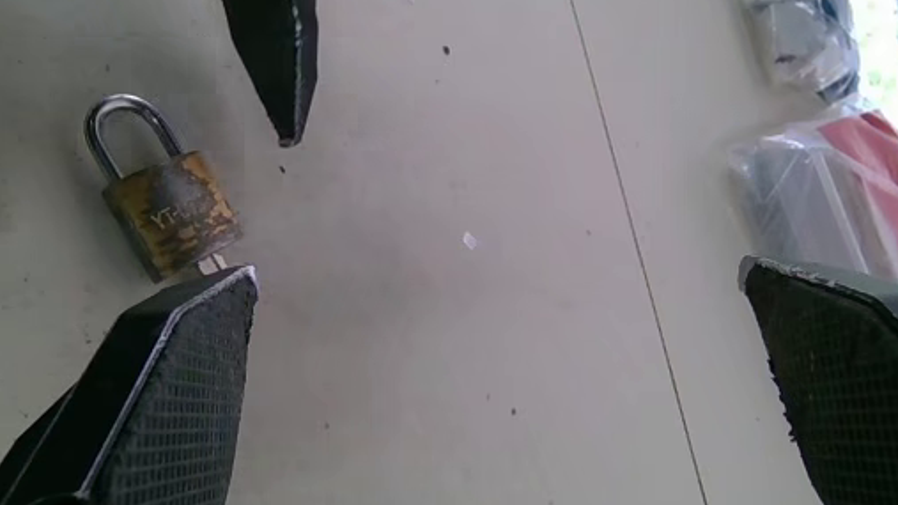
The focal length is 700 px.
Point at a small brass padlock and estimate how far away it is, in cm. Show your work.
Pixel: (172, 209)
Opposite edges: (111, 97), (199, 262)
Size in the image = sqrt((199 - 111)**2 + (262 - 97)**2) = 187 px
Physical size ~ 4.3 cm
Distance = focal length * physical size / size in the image = 700 * 4.3 / 187 = 16.1 cm
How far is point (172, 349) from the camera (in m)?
0.072
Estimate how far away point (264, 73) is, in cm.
16.6
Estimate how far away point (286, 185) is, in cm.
19.4
